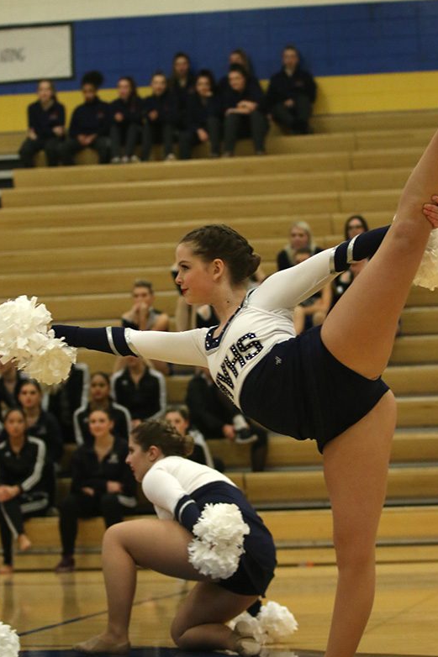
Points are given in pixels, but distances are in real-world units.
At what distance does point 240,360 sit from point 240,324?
5.3 inches

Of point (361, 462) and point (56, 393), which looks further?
point (56, 393)

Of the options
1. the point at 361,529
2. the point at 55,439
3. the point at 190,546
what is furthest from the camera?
the point at 55,439

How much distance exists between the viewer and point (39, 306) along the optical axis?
6624mm

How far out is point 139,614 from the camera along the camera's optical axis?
10634 millimetres

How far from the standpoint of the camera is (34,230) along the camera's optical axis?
21264mm

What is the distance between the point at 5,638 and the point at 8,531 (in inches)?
291

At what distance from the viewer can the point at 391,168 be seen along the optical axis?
21460 millimetres

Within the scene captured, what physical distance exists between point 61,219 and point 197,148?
255cm

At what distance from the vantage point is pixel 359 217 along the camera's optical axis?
16.7 metres

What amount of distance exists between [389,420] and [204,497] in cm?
292

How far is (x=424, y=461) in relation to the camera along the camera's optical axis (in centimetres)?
1576

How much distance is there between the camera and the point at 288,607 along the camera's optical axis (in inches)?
415

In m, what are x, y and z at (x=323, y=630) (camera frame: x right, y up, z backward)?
(0.48, -1.40, -9.25)

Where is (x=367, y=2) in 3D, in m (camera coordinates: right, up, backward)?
(1.83, 4.02, -24.65)

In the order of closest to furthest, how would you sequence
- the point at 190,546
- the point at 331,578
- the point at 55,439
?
the point at 190,546 < the point at 331,578 < the point at 55,439

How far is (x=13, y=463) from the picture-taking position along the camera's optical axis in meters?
15.4

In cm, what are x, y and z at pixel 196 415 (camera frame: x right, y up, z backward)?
(-18, -70, -1598)

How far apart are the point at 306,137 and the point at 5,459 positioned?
28.1ft

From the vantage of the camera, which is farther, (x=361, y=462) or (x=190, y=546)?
(x=190, y=546)

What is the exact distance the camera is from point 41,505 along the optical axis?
15446 mm

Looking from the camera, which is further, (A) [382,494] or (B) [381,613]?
(B) [381,613]

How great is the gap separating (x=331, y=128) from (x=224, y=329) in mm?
18451
